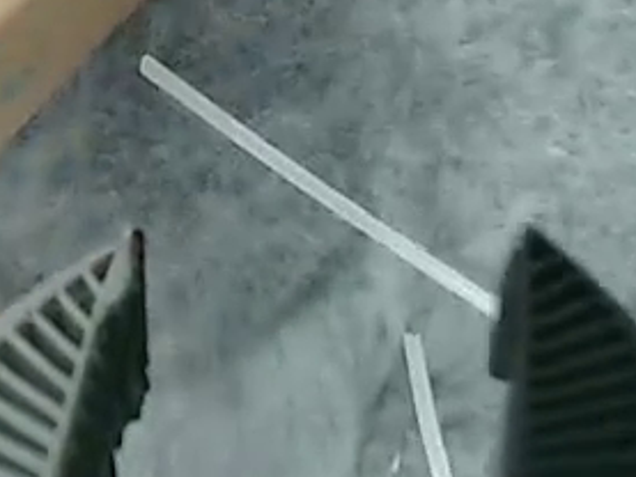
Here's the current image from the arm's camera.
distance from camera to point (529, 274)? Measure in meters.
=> Point (529, 274) sits about 0.120 m away.
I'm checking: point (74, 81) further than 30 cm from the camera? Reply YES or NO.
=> NO.
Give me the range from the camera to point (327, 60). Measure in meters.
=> Its depth is about 0.180 m.
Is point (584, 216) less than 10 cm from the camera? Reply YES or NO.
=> NO.
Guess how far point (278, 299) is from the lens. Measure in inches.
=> Maybe 7.1 in.
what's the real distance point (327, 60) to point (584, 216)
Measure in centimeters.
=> Somewhere around 5.2 cm.
